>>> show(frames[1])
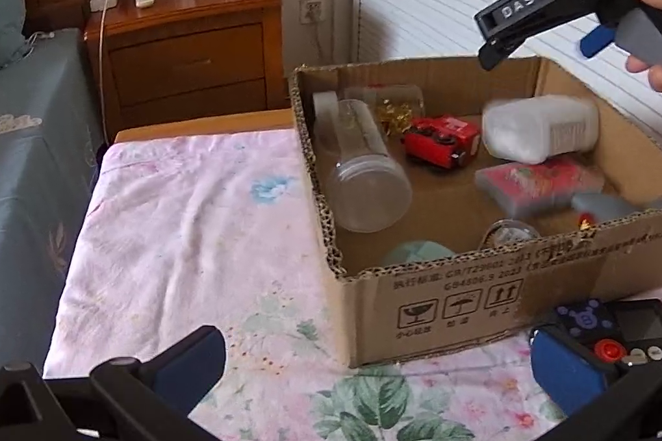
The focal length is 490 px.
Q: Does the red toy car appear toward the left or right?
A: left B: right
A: B
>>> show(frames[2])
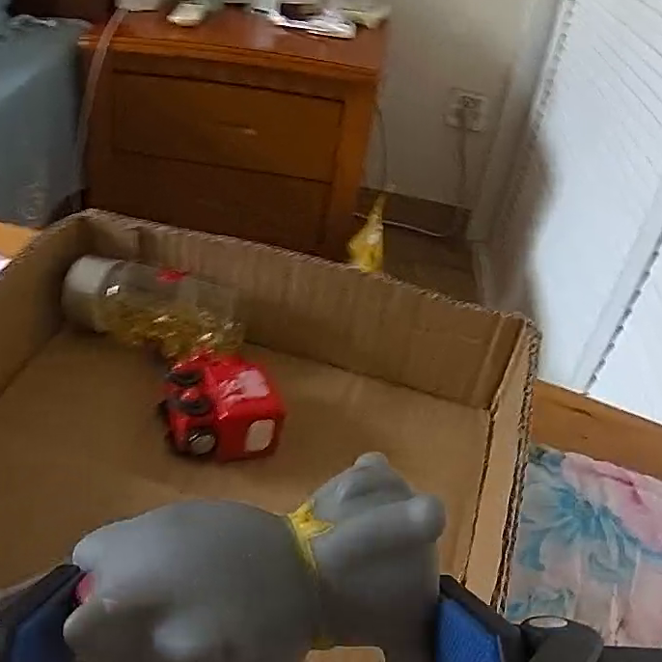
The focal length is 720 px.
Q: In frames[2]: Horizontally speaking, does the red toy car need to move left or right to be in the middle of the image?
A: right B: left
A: A
